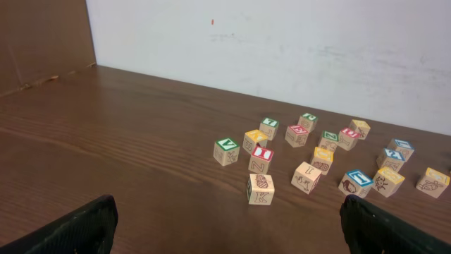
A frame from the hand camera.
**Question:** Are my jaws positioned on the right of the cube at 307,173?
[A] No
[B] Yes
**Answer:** A

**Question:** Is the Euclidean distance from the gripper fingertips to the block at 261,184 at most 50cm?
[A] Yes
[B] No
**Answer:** A

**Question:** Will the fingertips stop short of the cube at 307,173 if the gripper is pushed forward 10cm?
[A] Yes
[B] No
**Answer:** A

